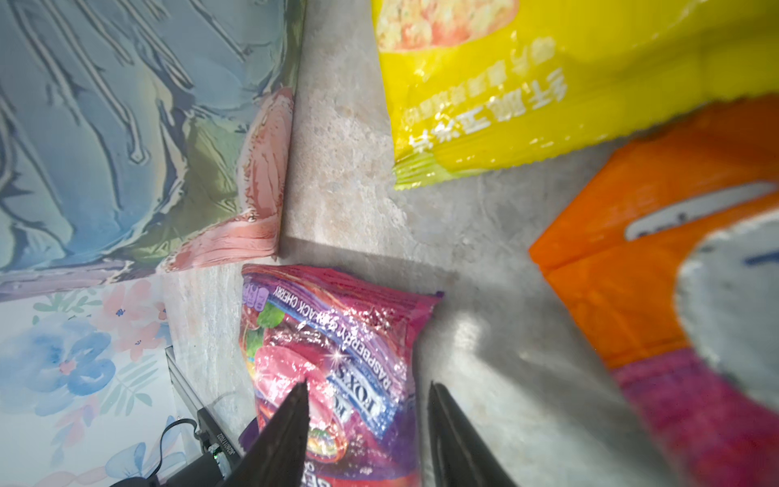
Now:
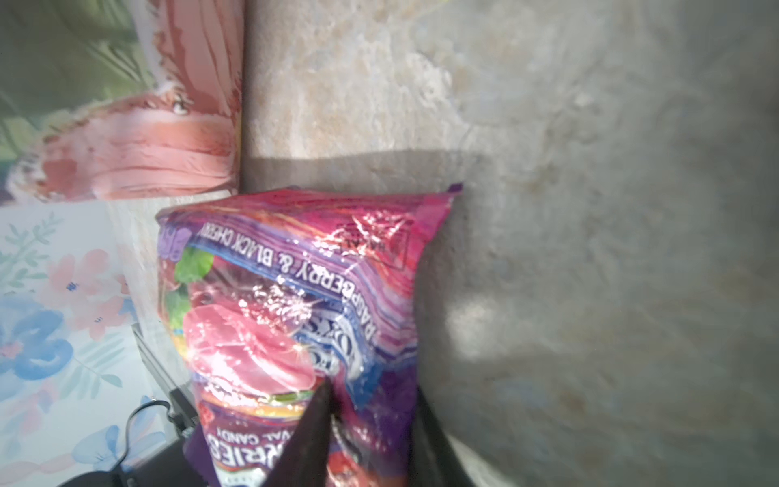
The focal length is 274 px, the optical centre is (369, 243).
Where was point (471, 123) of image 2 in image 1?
[417, 241]
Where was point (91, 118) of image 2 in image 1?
[206, 231]
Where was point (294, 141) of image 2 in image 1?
[317, 229]
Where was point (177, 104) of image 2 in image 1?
[250, 217]
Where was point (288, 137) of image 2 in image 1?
[313, 226]
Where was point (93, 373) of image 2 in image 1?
[130, 391]
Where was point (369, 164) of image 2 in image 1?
[363, 253]
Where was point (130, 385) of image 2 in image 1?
[158, 405]
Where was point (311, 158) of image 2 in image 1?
[328, 242]
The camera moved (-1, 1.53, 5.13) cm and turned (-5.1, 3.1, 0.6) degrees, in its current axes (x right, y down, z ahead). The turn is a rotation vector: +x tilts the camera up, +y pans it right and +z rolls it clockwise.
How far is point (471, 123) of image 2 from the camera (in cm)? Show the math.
In image 1: (417, 241)
Lens distortion: small
Corrected for the turn = (417, 241) rotated by (5.1, -3.1, -0.6) degrees = (402, 216)
Shift in y = 216 - 123 = 93 px
Pixels from centre = 216 - 243 = -27 px
Depth = (focal length * move down - pixels from centre * move ahead) / shift = (274 * 1.53 - (-27) * 5.13) / 93 = (419.22 - (-138.51)) / 93 = 557.73 / 93 = 6.0 cm
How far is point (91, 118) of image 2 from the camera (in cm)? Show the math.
In image 1: (206, 231)
Lens distortion: small
Corrected for the turn = (206, 231) rotated by (5.1, -3.1, -0.6) degrees = (184, 207)
Shift in x = 184 - 91 = 93 px
Pixels from centre = 184 - 369 = -185 px
Depth = (focal length * move right - pixels from centre * move ahead) / shift = (274 * (-1) - (-185) * 5.13) / 93 = (-274 - (-949.05)) / 93 = 675.05 / 93 = 7.3 cm
